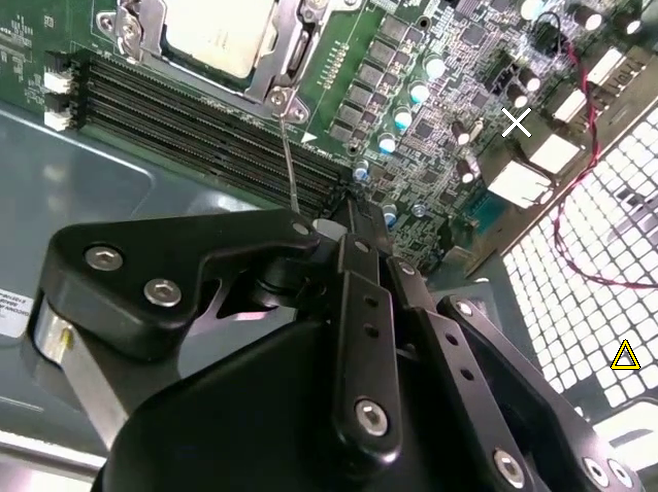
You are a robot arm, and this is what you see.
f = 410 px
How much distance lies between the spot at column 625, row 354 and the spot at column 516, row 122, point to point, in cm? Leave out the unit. 11.6
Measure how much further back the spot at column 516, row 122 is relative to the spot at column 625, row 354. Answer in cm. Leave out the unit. 6.9
